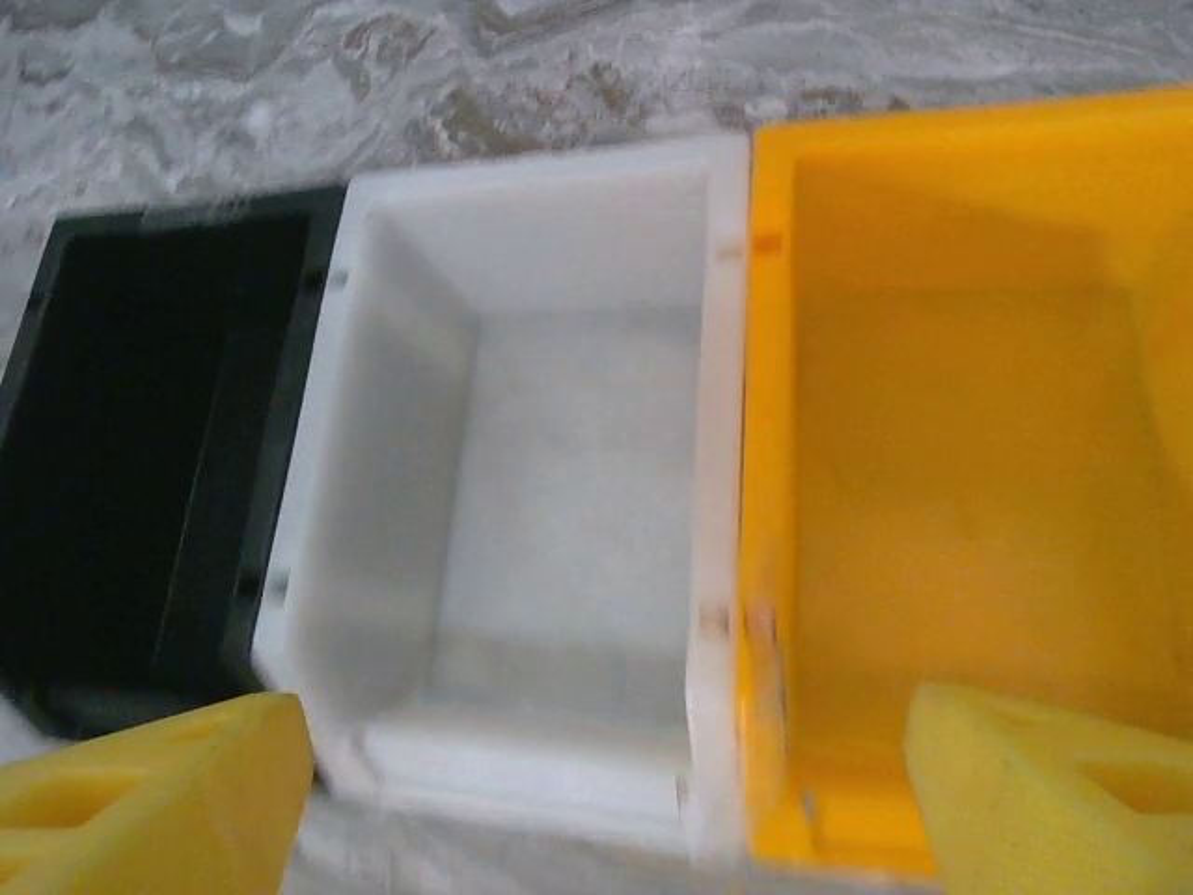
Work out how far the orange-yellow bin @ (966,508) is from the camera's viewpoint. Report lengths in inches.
Measured from the camera, the orange-yellow bin @ (966,508) is 8.5 inches away.

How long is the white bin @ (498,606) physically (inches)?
End to end, the white bin @ (498,606) spans about 7.3 inches.

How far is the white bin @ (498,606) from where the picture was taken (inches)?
The distance between the camera and the white bin @ (498,606) comes out to 9.8 inches.

